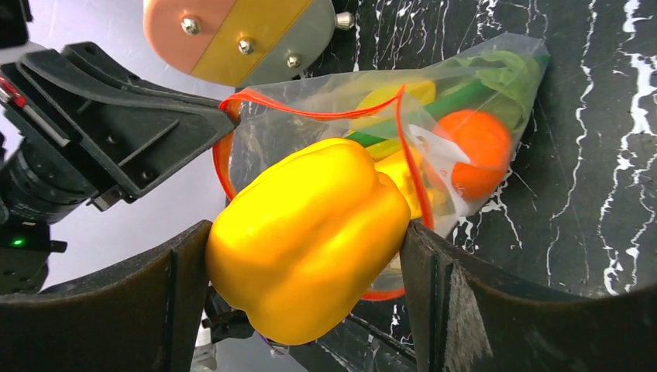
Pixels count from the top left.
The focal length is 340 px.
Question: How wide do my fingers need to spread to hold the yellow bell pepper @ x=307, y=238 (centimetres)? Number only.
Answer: 7.4

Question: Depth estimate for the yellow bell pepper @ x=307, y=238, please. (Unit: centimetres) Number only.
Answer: 12.1

